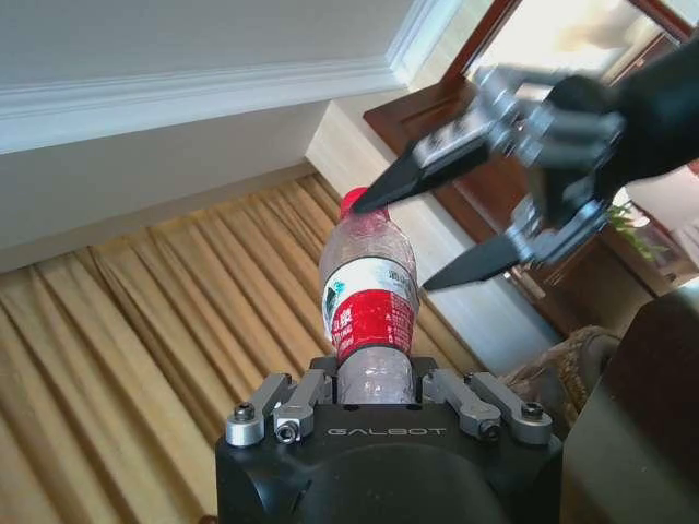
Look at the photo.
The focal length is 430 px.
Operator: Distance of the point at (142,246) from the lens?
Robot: 2.34 m
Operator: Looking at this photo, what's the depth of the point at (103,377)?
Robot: 1.88 m
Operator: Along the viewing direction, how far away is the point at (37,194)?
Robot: 1.63 m
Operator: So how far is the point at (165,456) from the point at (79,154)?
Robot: 1.27 m
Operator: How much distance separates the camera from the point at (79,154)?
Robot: 1.59 m
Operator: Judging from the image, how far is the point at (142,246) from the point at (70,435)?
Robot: 1.00 m
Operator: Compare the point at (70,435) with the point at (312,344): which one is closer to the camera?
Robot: The point at (70,435)
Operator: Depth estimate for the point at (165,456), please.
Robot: 1.82 m
